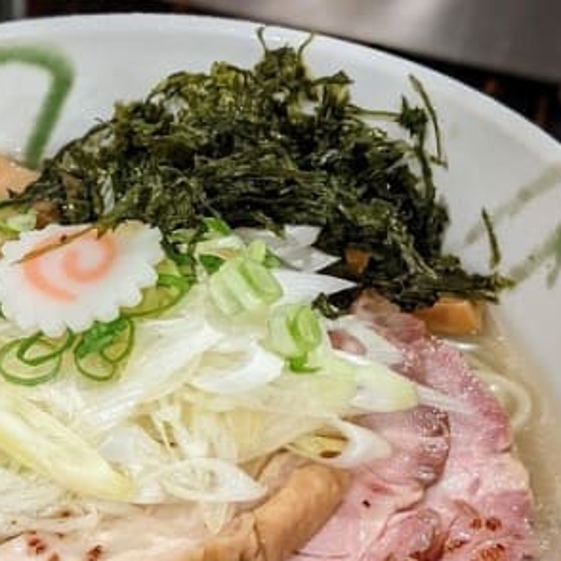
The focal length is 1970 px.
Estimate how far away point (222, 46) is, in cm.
39.7
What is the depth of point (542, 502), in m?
0.357
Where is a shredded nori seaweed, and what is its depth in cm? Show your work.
Pixel: (271, 174)
Endpoints: (69, 144), (504, 281)
Apparent size = √((504 - 69)² + (281 - 144)²) = 456 px
Actual size ≈ 8.8 cm
Depth = focal length × actual size / apparent size = 1970 × 8.8 / 456 = 38.0 cm
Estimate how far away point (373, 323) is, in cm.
36.6
